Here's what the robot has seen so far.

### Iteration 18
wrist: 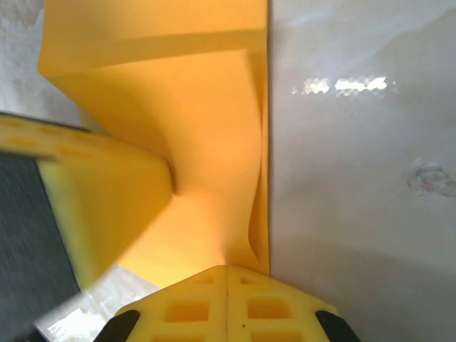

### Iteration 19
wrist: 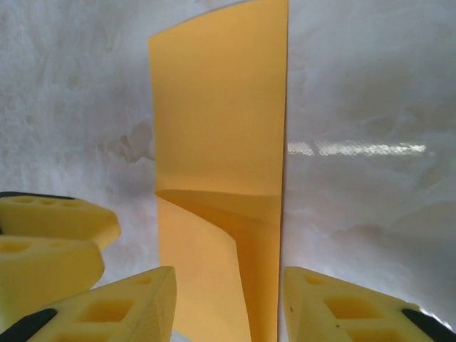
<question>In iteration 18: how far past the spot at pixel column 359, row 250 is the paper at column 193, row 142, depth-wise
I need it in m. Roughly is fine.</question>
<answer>0.02</answer>
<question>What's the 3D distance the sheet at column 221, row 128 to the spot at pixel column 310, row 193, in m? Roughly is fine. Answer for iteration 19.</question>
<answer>0.06</answer>
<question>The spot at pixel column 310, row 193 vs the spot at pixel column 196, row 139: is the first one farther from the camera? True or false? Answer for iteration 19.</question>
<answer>False.</answer>
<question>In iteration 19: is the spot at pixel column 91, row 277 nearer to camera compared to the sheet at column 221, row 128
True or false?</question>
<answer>True.</answer>
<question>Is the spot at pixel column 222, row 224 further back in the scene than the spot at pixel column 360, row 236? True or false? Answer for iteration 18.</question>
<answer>True.</answer>
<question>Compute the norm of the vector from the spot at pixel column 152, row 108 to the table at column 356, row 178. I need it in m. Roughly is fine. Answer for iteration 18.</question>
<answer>0.06</answer>
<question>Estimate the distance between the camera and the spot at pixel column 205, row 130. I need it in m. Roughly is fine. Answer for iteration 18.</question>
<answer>0.08</answer>
